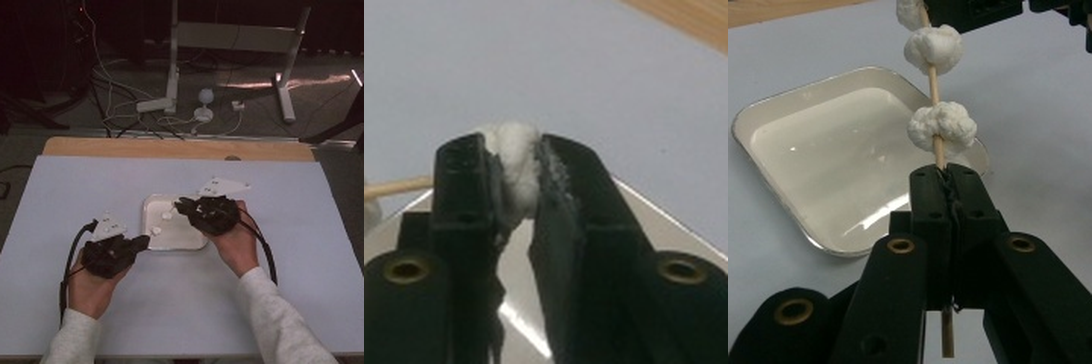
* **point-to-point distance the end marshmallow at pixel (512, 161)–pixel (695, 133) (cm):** 22
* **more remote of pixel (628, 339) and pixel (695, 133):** pixel (695, 133)
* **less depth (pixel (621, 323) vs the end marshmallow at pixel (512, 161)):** pixel (621, 323)
